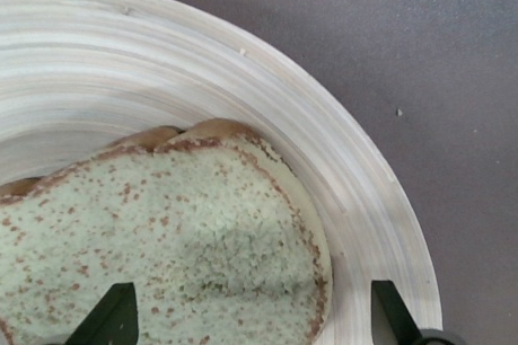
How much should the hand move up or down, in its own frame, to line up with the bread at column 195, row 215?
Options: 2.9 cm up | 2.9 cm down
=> 2.9 cm up
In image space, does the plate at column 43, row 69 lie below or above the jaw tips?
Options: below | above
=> above
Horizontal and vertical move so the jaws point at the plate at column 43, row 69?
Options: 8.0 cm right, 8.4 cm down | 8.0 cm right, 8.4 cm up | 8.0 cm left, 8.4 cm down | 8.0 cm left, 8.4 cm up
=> 8.0 cm left, 8.4 cm up
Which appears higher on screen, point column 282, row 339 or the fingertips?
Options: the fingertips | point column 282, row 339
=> the fingertips
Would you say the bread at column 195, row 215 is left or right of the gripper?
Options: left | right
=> left
